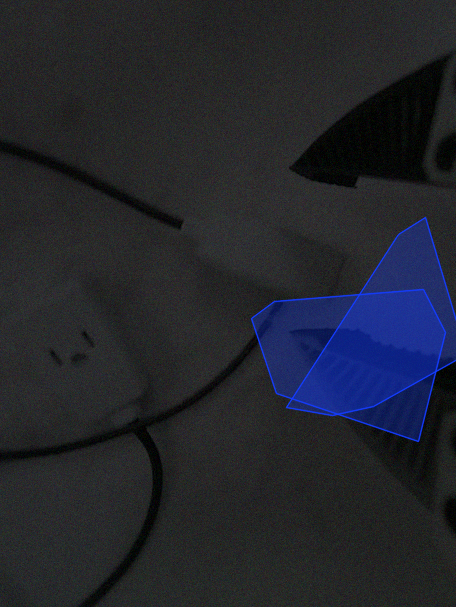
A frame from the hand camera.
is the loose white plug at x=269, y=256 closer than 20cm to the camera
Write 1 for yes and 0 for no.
1
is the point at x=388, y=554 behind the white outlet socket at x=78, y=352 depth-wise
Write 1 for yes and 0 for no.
1
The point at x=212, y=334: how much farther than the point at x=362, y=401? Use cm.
5.7cm
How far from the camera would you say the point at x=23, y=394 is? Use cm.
14.4cm
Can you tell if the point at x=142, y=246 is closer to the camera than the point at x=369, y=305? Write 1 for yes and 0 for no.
1
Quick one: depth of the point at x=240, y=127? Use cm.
14.5cm
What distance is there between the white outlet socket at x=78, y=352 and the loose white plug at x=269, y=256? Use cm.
7.1cm
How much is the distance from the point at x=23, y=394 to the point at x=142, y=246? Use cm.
6.3cm
